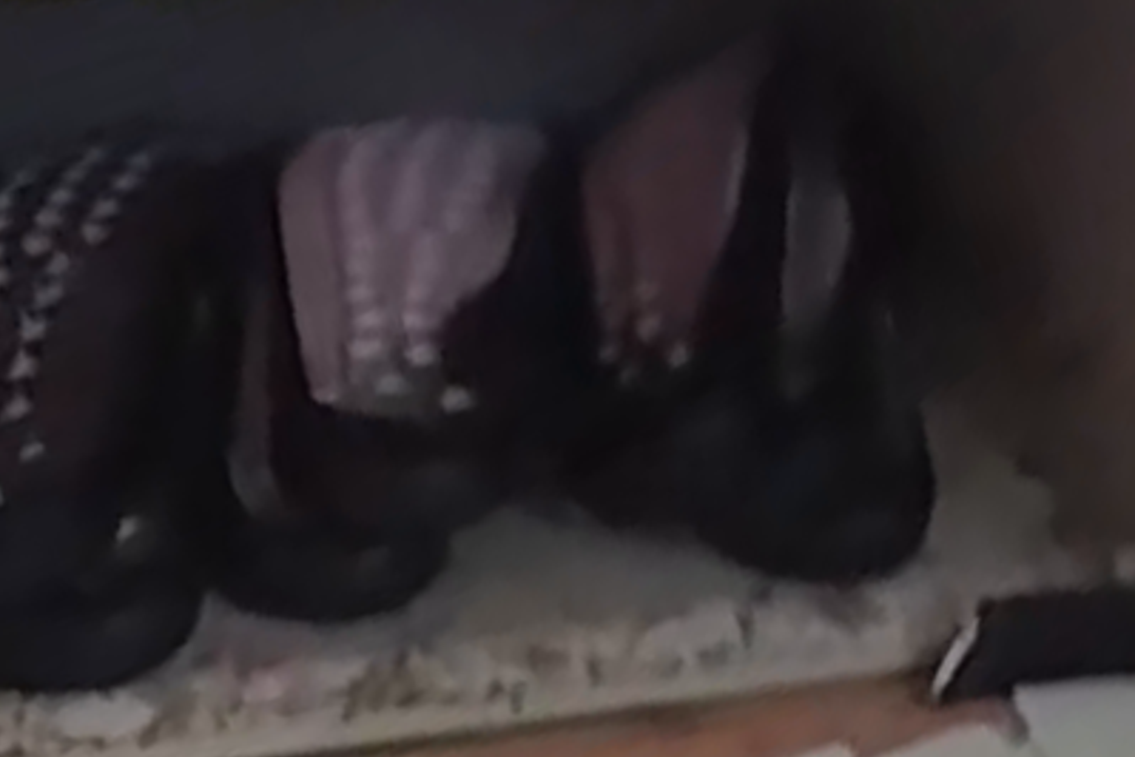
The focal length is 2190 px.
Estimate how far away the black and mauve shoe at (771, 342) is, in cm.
70.3
